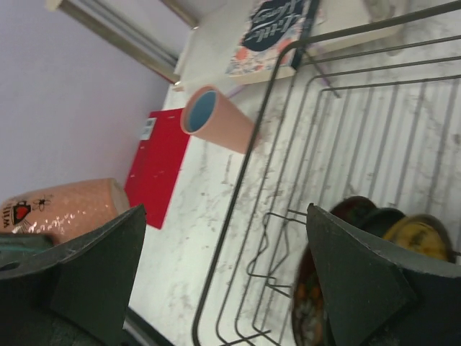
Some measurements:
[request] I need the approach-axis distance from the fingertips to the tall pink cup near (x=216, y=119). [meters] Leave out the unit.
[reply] 0.262
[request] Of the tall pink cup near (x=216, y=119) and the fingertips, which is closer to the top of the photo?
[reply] the tall pink cup near (x=216, y=119)
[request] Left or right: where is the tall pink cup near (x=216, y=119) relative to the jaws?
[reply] left
